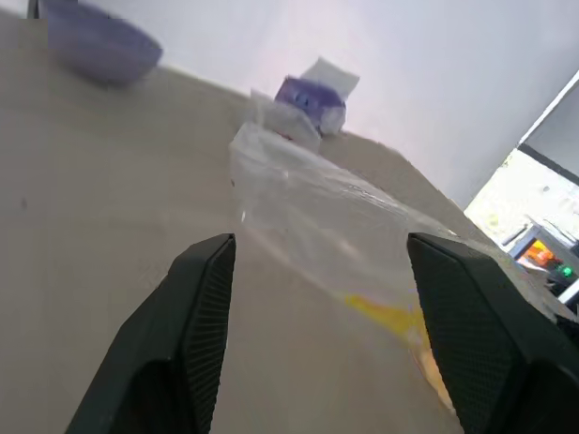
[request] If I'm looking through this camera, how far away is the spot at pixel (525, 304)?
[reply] ~0.07 metres
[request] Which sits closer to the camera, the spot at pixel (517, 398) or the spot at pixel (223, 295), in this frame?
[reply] the spot at pixel (517, 398)
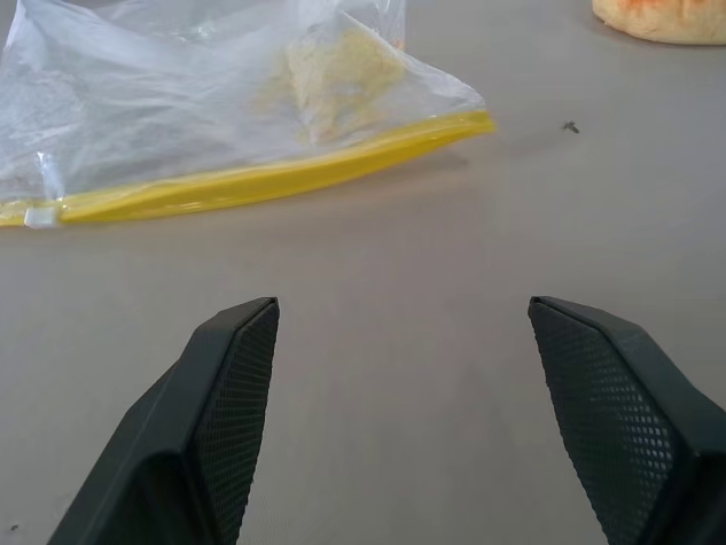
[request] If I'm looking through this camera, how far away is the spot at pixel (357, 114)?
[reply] ~0.21 metres
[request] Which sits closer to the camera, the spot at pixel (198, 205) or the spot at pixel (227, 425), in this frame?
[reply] the spot at pixel (227, 425)
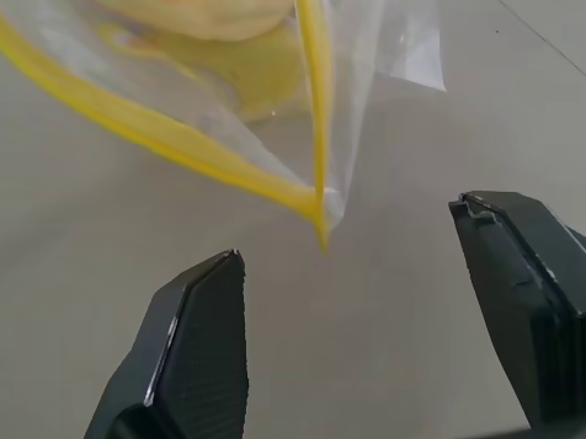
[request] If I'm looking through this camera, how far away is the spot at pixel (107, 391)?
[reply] ~0.07 metres
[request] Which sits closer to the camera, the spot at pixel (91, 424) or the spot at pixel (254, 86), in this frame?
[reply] the spot at pixel (91, 424)
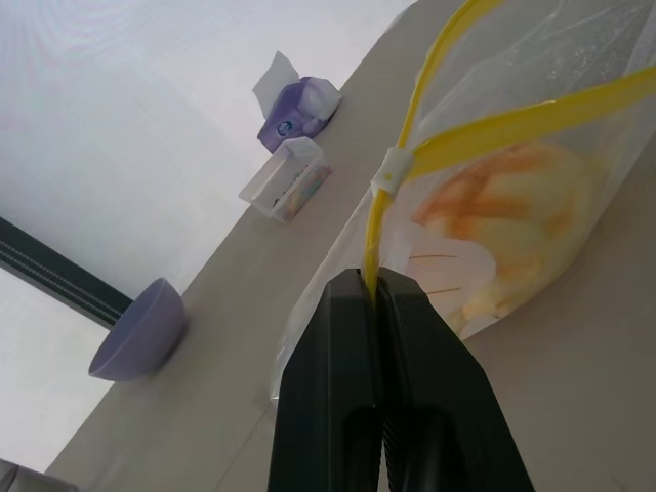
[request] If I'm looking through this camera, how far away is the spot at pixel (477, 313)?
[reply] ~0.19 metres
